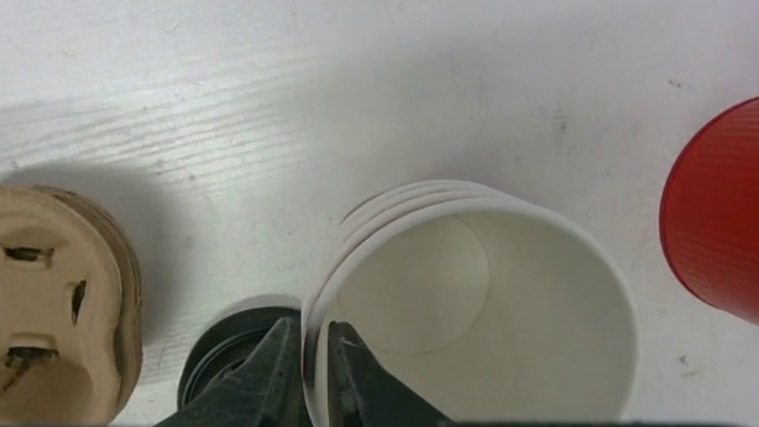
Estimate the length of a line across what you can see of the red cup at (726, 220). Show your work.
True size ≈ 9.1 cm
Opposite edges: (726, 110), (726, 310)
Size in the image = 310 - 110 = 200 px
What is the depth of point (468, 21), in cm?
25.0
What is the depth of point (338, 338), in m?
0.126
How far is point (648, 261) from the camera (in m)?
0.277
